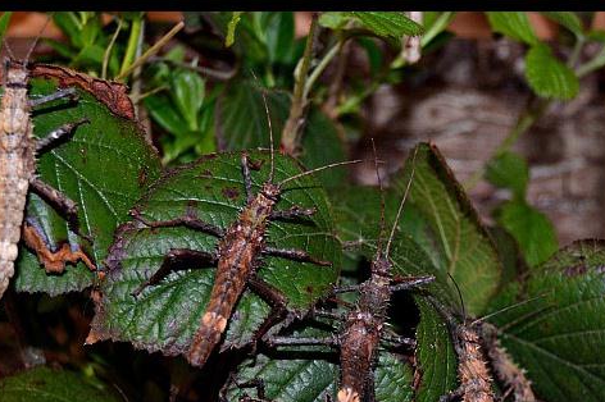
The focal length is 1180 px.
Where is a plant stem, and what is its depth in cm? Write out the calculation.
Location: (299, 94)
Opposite edges: (287, 152), (315, 13)
Apparent size = √((315 − 287)² + (152 − 13)²) = 142 px
Actual size ≈ 4.1 cm
Distance from the camera = focal length × actual size ÷ apparent size = 1180 × 4.1 ÷ 142 = 34.1 cm
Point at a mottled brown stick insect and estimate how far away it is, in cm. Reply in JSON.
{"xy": [360, 336], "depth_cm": 29.5}
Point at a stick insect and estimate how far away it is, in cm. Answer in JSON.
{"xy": [13, 174], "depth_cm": 28.7}
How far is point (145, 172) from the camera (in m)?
0.28
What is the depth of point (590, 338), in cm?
31.9
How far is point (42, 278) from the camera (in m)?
0.28
